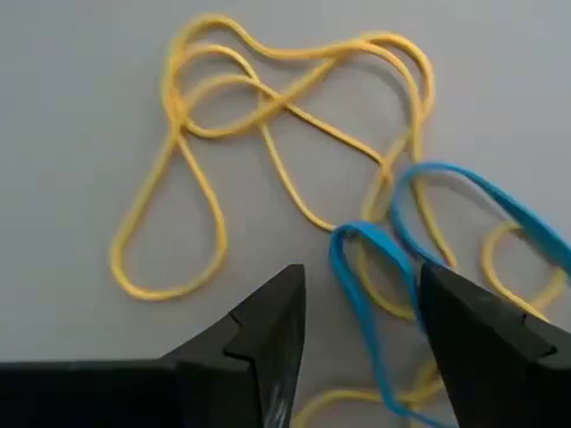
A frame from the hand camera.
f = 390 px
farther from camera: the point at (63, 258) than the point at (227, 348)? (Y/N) Y.
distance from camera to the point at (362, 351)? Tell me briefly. Around 11.5cm.
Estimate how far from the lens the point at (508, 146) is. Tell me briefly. I'd estimate 10.8cm.
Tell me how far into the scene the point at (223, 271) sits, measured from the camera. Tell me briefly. It's 12.6cm away.
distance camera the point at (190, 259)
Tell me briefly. I'd say 12.9cm.
